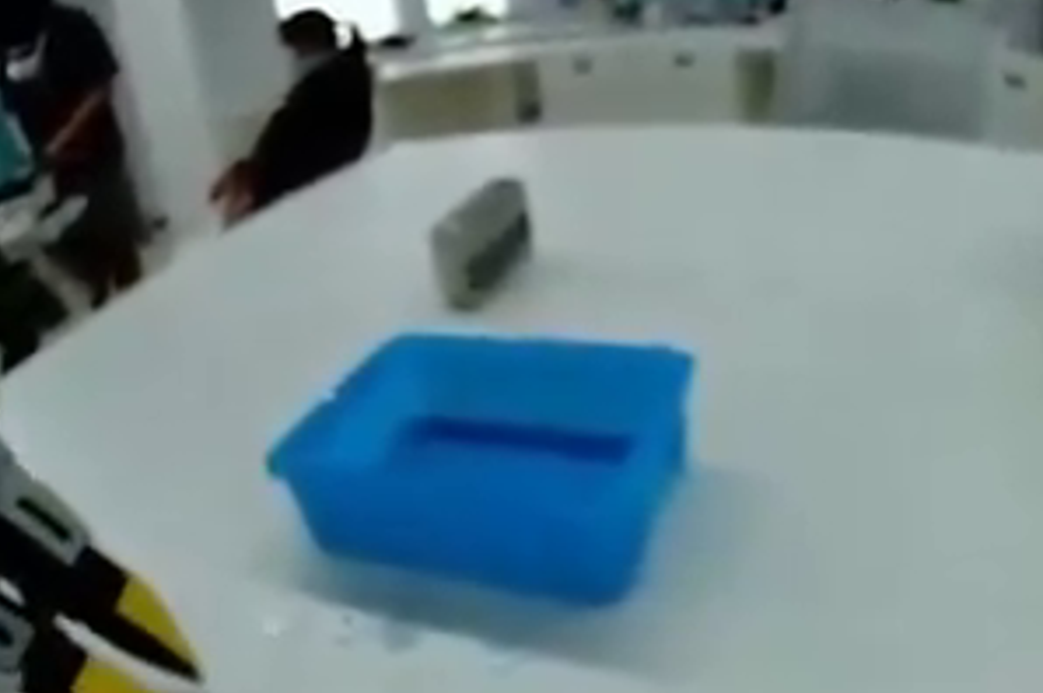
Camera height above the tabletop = 22.4 centimeters.
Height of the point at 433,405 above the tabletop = 1.7 centimeters.
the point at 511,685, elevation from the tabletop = 0.0 centimeters.
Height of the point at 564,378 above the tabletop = 3.7 centimeters.
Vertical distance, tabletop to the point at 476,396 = 2.3 centimeters.
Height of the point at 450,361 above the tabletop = 4.3 centimeters.
